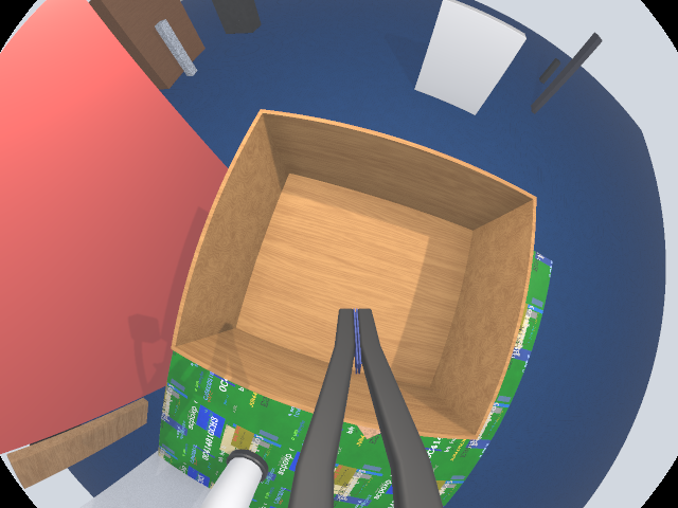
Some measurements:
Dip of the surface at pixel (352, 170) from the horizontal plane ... 90 degrees
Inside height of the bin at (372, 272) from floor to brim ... 18 cm
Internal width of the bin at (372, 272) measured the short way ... 30 cm
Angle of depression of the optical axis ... 81 degrees
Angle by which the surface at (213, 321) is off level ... 90 degrees
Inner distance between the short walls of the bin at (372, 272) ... 36 cm
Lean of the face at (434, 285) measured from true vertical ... 90 degrees
